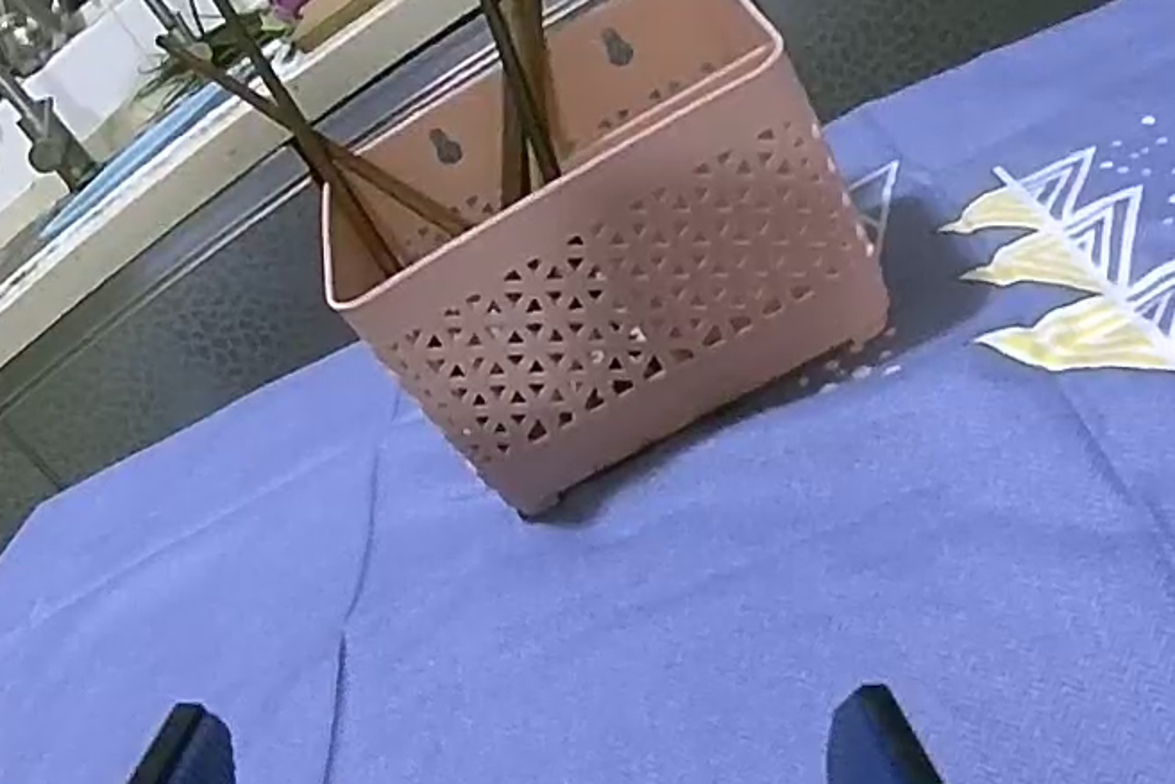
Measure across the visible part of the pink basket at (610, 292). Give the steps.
Real size: about 15.7 cm
Edges: (377, 354), (817, 127)
Apparent size = sqrt((817 - 377)^2 + (354 - 127)^2) = 495 px
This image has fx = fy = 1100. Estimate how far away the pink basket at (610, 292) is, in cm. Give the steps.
Depth = focal length * real size / apparent size = 1100 * 15.7 / 495 = 34.9 cm
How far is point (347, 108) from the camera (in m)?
0.859
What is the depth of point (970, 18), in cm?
88.5
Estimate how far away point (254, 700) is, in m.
0.408
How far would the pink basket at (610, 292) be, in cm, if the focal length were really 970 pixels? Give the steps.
Depth = focal length * real size / apparent size = 970 * 15.7 / 495 = 30.8 cm
